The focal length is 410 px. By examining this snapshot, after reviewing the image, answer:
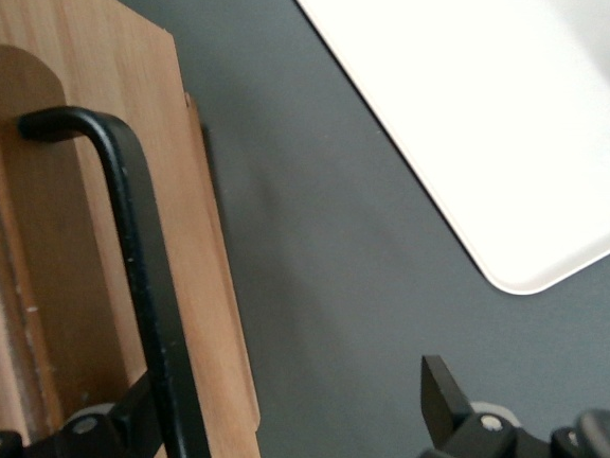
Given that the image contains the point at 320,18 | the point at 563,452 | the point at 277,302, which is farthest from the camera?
the point at 277,302

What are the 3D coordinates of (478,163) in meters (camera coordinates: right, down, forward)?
(0.151, -0.057, 0.347)

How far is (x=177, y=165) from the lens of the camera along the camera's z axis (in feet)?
0.717

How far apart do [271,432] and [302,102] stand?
336mm

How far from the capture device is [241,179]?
403mm

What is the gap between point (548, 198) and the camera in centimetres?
33.7

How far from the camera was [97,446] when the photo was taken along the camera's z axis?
0.091 m

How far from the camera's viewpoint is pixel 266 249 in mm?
406

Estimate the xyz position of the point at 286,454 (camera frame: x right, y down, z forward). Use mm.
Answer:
(-19, 236, 430)

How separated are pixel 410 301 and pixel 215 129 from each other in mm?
250

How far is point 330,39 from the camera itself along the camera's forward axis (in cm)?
36.3

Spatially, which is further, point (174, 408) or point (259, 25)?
point (259, 25)

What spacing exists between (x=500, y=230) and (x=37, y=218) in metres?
0.337

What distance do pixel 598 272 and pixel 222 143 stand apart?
1.175 feet

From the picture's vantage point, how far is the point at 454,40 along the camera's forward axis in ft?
1.113

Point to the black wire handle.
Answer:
(139,276)

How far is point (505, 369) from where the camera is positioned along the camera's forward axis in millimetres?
364

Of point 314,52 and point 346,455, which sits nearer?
point 314,52
